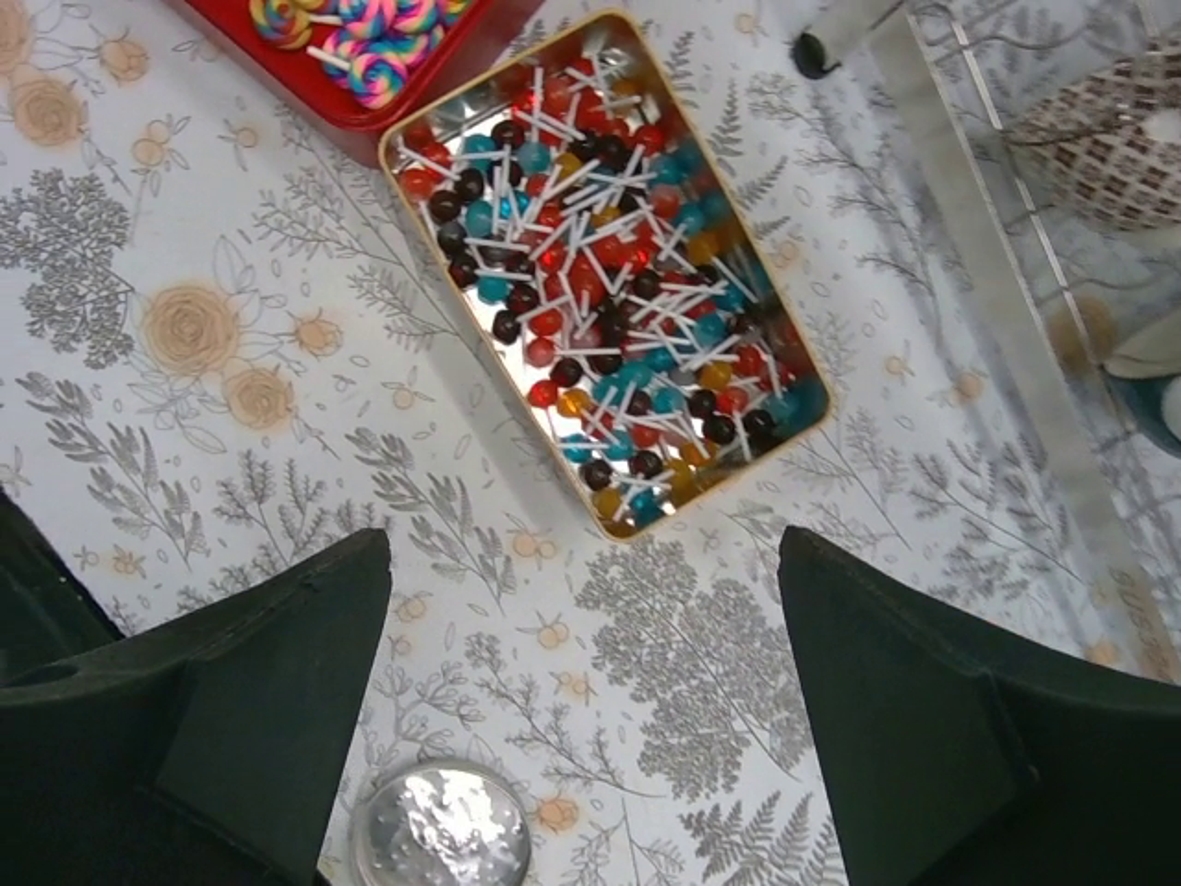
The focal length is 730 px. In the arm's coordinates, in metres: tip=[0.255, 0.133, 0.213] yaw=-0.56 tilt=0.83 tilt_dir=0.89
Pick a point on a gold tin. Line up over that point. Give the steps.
Gold tin: pixel (609, 37)
Where the gripper would land: (533, 469)
Offset right in the image ≈ 0.030 m
Offset up in the image ≈ 0.183 m
Image right, in the arm's axes = (cos(yaw), sin(yaw)) = (cos(-0.56), sin(-0.56)) = (0.847, -0.531)
Image up, in the arm's axes = (-sin(yaw), cos(yaw)) = (0.531, 0.847)
Move = offset right × image right + offset up × image up = 0.030 × (0.847, -0.531) + 0.183 × (0.531, 0.847) = (0.123, 0.139) m
Goal = tip + move = (0.255, 0.133) + (0.123, 0.139) = (0.378, 0.272) m
Length of the move = √(0.123² + 0.139²) = 0.186 m
Lined up already (within 0.02 m)? 0.186 ≥ 0.02, so no
